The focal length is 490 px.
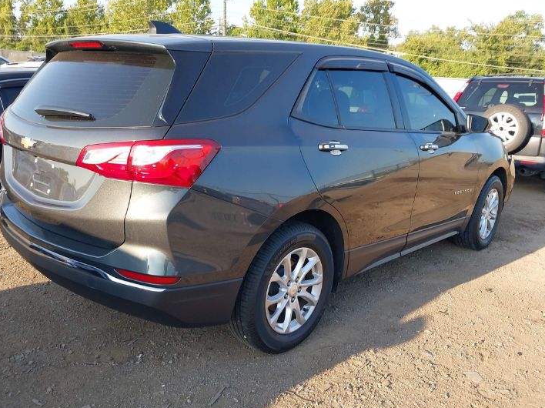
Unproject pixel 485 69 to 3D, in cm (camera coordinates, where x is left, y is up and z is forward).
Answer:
(-2099, 1324, 4872)

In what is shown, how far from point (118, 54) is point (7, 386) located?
6.14 feet

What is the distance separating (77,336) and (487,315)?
2.96 m

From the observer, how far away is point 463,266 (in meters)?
4.71

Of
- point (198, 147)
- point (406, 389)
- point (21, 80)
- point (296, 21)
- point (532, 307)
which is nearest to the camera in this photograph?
point (198, 147)

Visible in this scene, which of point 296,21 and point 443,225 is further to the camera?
point 296,21

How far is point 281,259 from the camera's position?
280 cm

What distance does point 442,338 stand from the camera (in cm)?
335

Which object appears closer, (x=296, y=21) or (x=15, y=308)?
(x=15, y=308)

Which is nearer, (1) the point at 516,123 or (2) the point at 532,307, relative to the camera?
(2) the point at 532,307

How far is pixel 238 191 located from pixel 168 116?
19.4 inches

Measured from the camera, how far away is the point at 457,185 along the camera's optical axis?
440 cm

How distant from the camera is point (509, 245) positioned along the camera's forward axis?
5488 millimetres

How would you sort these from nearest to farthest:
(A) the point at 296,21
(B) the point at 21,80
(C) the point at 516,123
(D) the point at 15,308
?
(D) the point at 15,308
(B) the point at 21,80
(C) the point at 516,123
(A) the point at 296,21

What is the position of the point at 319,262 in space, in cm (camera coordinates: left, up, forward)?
(-30, -37, 311)

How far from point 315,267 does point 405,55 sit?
54.1m

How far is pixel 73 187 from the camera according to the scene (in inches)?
97.5

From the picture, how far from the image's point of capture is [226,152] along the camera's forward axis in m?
2.44

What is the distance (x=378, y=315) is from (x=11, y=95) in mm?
4434

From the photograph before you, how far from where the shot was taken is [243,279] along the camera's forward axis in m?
2.66

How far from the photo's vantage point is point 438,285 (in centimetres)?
422

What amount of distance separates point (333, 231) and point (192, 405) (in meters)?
1.38

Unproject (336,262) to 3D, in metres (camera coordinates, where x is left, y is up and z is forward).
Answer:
(-0.44, -0.40, 3.35)
